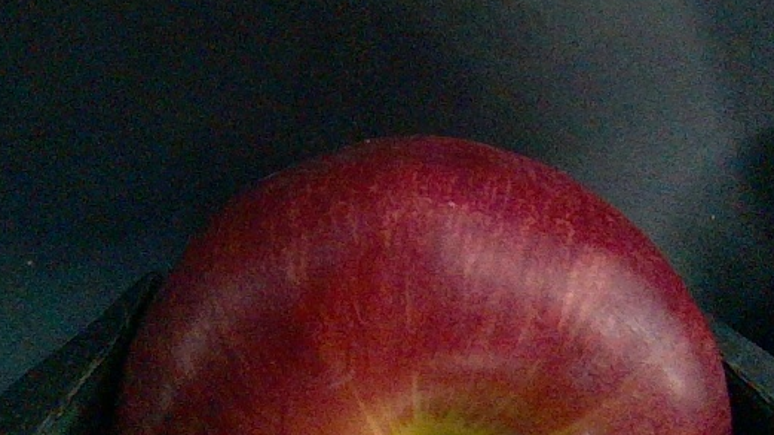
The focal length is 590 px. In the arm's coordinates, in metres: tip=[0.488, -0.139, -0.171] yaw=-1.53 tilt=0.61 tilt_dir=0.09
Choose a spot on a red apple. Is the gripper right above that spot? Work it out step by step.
Red apple: pixel (427, 275)
Going straight down, the gripper lands at: (398, 295)
Offset right in the image ≈ 0.001 m
Offset up in the image ≈ 0.007 m
Image right, in the arm's axes = (cos(yaw), sin(yaw)) = (cos(-1.53), sin(-1.53)) = (0.041, -0.999)
Image up, in the arm's axes = (-sin(yaw), cos(yaw)) = (0.999, 0.041)
Move = offset right × image right + offset up × image up = 0.001 × (0.041, -0.999) + 0.007 × (0.999, 0.041) = (0.007, -0.001) m
Goal = tip + move = (0.488, -0.139) + (0.007, -0.001) = (0.495, -0.140) m
Distance to move = √(0.007² + (-0.001)²) = 0.007 m
Lined up (within 0.02 m)? 0.007 < 0.02, so yes
